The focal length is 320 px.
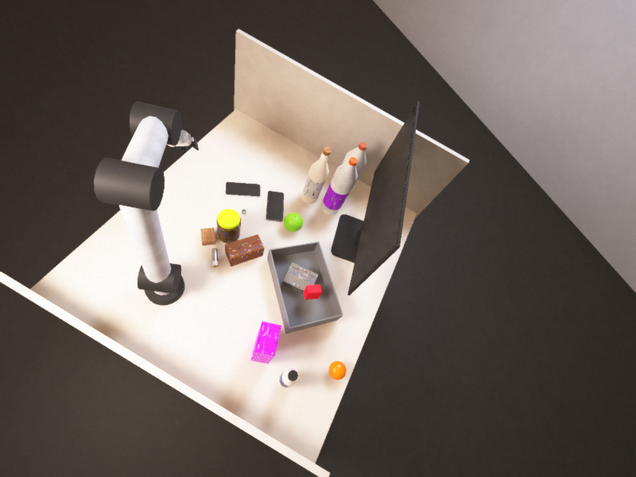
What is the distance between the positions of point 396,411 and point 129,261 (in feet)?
4.851

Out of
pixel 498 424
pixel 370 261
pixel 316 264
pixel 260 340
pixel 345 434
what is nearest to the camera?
pixel 260 340

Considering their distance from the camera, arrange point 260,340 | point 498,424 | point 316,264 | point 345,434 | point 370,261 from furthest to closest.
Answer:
1. point 498,424
2. point 345,434
3. point 316,264
4. point 370,261
5. point 260,340

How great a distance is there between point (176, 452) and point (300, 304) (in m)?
0.899

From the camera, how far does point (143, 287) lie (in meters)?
0.959

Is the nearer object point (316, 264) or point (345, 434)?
point (316, 264)

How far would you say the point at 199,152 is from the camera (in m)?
1.396

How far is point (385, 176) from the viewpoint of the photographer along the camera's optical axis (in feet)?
3.903

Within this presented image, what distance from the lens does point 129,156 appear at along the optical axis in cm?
68.0

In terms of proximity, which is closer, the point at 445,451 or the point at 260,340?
the point at 260,340

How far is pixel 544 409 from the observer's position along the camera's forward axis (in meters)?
1.892

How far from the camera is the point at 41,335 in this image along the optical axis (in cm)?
145.4

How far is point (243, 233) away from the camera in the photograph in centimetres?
126.2

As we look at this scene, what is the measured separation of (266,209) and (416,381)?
128.6 centimetres

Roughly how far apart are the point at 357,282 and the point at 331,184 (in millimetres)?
439

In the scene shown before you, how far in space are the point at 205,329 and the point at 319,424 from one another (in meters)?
0.480

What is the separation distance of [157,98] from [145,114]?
5.886ft

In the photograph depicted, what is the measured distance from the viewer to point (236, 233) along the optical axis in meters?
1.178

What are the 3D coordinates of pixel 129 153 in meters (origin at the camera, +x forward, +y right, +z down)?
(0.689, -0.411, -0.184)

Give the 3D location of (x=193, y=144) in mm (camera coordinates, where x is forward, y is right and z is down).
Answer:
(1020, -401, -303)

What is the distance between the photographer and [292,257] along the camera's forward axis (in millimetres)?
1263

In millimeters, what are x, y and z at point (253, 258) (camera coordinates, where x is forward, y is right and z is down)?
(1215, -249, 78)
